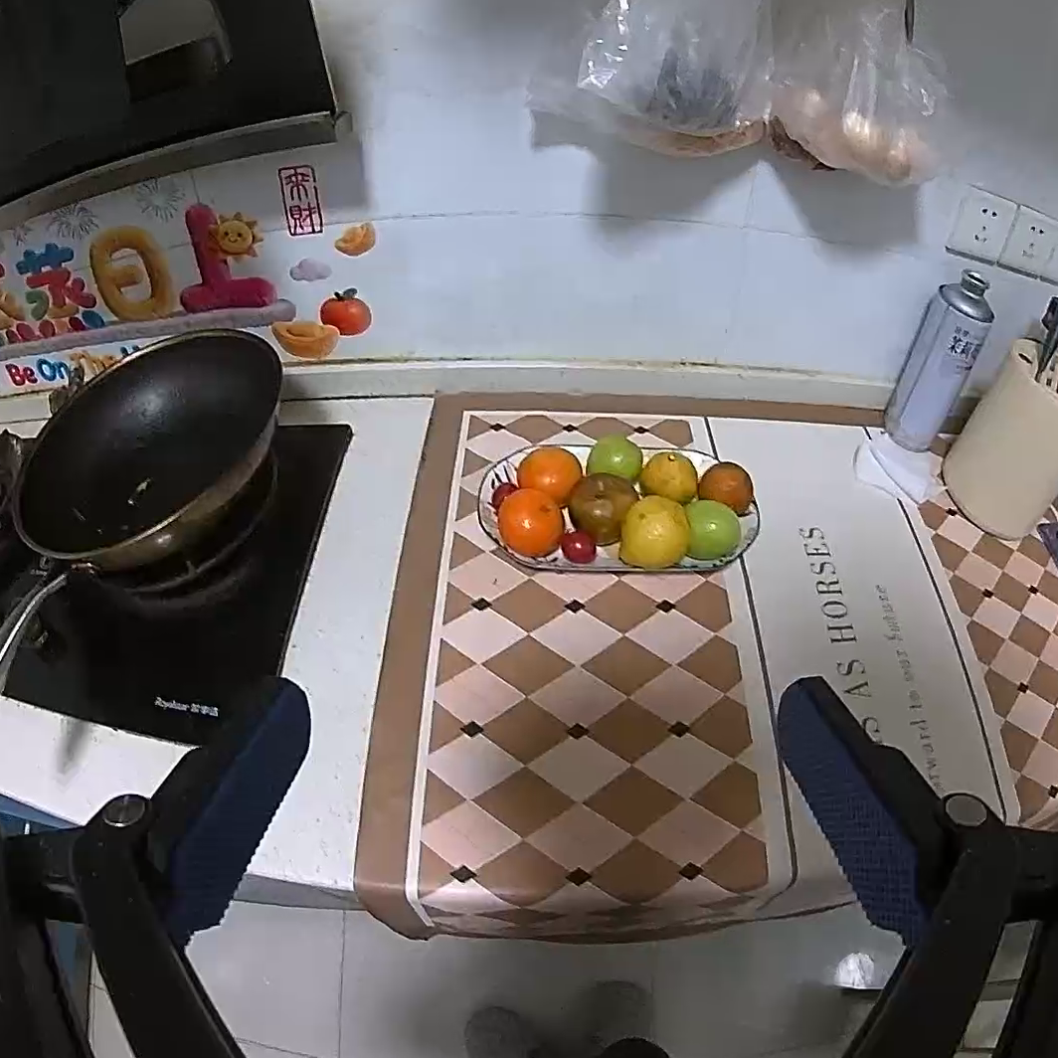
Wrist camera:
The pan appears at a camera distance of 57.0 cm.
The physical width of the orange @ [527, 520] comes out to 5.9 cm.
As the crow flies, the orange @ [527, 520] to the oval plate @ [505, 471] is 10.4 cm.
